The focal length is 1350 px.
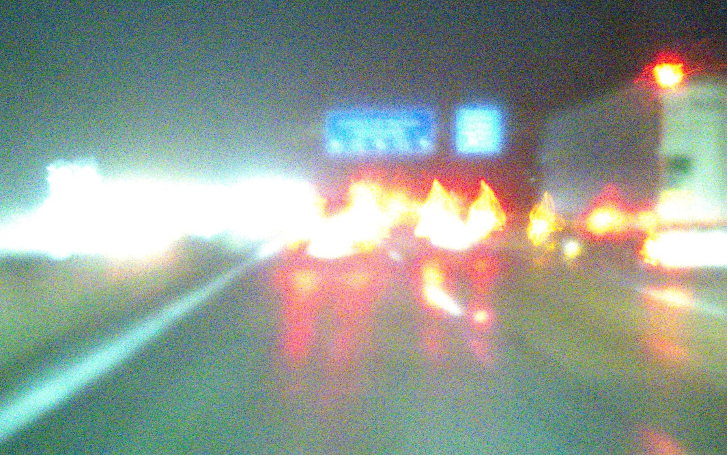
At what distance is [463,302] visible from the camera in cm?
2060

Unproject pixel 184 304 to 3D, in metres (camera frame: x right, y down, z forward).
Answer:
(-2.66, 1.13, 20.09)

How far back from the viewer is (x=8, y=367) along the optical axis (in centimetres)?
1260

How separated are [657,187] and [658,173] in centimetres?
27

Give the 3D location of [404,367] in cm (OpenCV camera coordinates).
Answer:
(39, 132, 1293)

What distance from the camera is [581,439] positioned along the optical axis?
8.93 meters

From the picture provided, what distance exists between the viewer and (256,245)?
29.5 m

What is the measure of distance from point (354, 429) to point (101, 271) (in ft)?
33.0

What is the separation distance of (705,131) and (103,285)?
12.0m

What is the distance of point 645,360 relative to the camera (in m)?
13.4

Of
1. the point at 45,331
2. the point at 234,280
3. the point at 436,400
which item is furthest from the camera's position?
the point at 234,280

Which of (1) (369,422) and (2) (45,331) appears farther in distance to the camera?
(2) (45,331)

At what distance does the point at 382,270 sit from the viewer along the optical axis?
2976 centimetres

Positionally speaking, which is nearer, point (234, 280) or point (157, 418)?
point (157, 418)

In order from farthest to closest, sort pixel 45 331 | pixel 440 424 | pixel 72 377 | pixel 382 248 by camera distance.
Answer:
pixel 382 248 > pixel 45 331 > pixel 72 377 > pixel 440 424

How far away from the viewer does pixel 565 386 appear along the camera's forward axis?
11418 mm

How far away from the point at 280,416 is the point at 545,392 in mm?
2526

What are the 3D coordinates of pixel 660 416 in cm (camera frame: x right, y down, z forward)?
(214, 135, 975)

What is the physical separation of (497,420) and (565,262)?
2622cm

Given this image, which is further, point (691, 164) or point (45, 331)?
point (691, 164)

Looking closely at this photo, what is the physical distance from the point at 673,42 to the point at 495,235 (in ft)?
50.3

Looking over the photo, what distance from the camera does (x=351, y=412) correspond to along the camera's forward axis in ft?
32.9

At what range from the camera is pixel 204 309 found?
66.1ft
